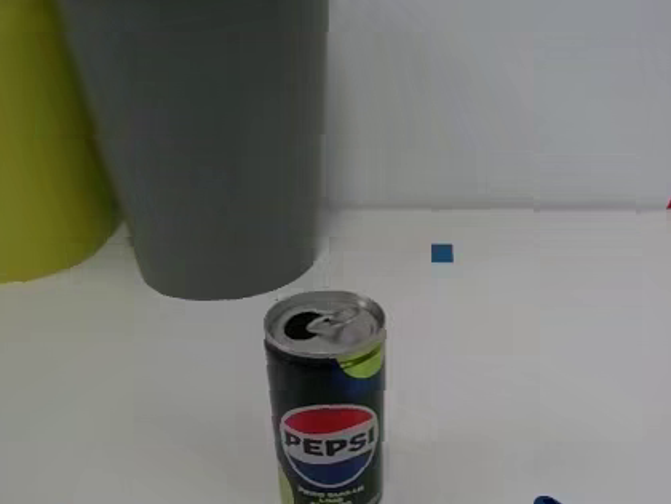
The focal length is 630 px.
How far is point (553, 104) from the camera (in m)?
0.57
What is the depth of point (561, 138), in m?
0.58
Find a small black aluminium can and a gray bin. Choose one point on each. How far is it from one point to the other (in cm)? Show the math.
Small black aluminium can: at (326, 368), depth ~ 24.7 cm
Gray bin: at (211, 132), depth ~ 41.6 cm
Difference in the image plane ~ 16.5 cm
Depth difference = 41.6 - 24.7 = 16.9 cm
Total distance = sqrt(difference in the image plane**2 + depth difference**2) = sqrt(16.5**2 + 16.9**2) = 23.6 cm
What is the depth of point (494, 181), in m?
0.61
